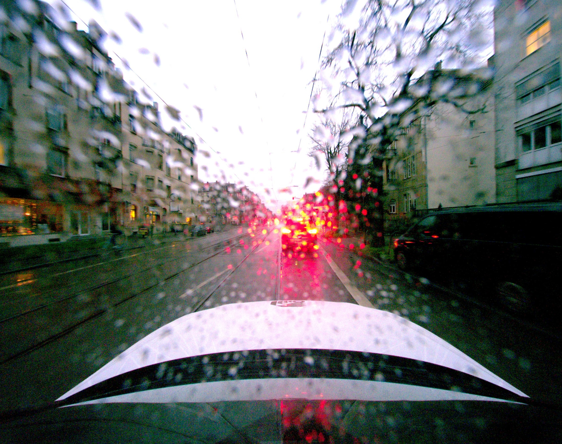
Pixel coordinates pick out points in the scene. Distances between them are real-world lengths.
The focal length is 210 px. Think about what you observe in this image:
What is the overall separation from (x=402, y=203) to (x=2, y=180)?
3417 cm

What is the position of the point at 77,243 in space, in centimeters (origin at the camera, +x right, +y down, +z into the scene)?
(-1413, 154, 1434)

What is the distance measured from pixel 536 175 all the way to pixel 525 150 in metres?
1.84

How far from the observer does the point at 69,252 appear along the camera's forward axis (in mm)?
11361

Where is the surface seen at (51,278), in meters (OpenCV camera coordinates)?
(-7.07, 1.72, 6.37)

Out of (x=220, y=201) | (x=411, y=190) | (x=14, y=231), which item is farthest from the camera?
(x=220, y=201)

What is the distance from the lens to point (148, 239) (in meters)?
19.8

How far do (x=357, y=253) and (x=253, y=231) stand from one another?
4363 cm

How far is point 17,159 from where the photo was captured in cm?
1375

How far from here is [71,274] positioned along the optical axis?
6.87 meters

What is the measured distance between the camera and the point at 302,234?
1043 centimetres

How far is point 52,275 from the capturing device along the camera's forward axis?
6.86 meters

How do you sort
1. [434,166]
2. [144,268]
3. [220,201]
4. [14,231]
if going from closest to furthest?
[144,268]
[14,231]
[434,166]
[220,201]

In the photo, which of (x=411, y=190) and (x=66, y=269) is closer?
(x=66, y=269)

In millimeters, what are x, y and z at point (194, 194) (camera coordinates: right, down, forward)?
(-18094, -5230, 42182)

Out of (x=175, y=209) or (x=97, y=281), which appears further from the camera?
(x=175, y=209)

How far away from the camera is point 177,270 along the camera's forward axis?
22.6 ft

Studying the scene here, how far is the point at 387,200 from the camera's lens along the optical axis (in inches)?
1030

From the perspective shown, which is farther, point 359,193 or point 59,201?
point 359,193

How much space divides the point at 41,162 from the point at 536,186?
32.3m

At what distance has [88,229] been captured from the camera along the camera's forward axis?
762 inches

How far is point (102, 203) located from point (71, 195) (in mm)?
2606

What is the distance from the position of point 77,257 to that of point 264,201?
42.9 m
